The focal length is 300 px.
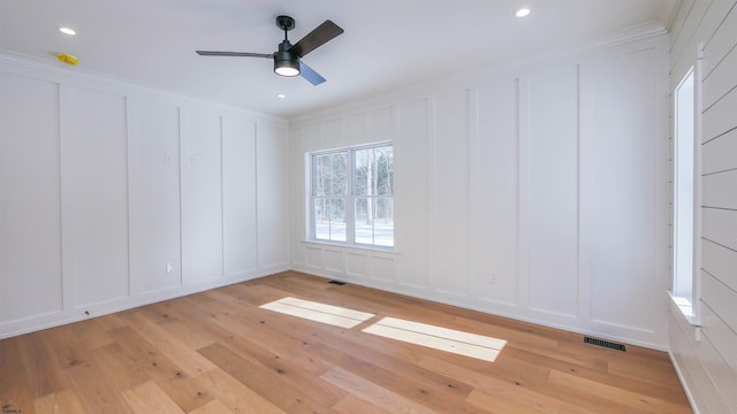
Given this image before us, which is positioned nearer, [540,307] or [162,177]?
[540,307]

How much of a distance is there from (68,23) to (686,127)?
4.95 meters

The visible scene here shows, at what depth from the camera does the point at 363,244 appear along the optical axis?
191 inches

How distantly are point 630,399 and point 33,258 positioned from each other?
535 cm

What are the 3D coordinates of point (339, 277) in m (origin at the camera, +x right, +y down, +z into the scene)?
(-0.48, 1.16, 4.98)

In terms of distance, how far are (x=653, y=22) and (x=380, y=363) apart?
11.8 ft

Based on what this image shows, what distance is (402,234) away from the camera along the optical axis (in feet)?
13.9

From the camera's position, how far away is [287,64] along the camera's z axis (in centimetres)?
243

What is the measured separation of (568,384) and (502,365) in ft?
1.43

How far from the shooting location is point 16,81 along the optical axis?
305 centimetres

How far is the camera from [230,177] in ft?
15.8

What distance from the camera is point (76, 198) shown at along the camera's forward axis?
11.2ft

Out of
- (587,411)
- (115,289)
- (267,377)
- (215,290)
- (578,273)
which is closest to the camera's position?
(587,411)

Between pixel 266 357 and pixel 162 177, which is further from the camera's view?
pixel 162 177

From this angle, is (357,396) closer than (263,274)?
Yes

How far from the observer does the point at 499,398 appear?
2.03 meters

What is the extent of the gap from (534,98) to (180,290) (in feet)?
16.5

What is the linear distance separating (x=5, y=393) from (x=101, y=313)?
1.55 m

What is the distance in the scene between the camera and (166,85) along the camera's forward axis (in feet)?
12.7

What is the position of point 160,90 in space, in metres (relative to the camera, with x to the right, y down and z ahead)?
(-2.72, -1.53, 3.98)

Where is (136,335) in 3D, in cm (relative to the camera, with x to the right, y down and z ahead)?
(-231, 128, 304)

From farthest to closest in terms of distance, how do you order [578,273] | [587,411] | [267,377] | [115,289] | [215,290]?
[215,290], [115,289], [578,273], [267,377], [587,411]

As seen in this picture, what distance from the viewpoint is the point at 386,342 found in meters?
2.85
